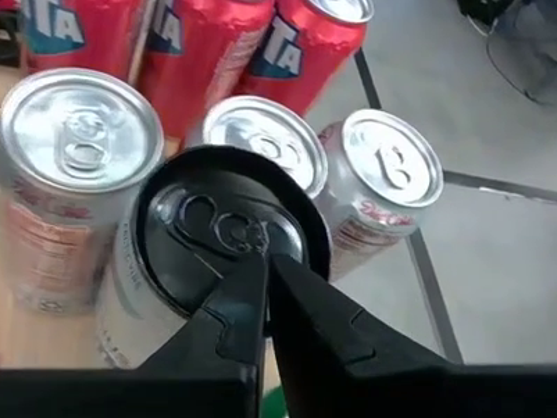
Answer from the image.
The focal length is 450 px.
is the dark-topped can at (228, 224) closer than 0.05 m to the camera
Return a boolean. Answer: false
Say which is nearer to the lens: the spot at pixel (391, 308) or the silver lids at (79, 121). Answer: From the camera's viewpoint, the closer of the spot at pixel (391, 308) and the silver lids at (79, 121) is the silver lids at (79, 121).
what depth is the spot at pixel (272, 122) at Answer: The spot at pixel (272, 122) lies at roughly 19.1 cm from the camera.
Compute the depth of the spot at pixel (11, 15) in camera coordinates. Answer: In camera coordinates, the spot at pixel (11, 15) has a depth of 44.9 cm.
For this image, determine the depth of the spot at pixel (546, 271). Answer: The spot at pixel (546, 271) has a depth from the camera of 201.8 cm.
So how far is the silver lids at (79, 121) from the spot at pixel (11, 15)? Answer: Going straight from the silver lids at (79, 121) to the spot at pixel (11, 15) covers 40.8 cm.
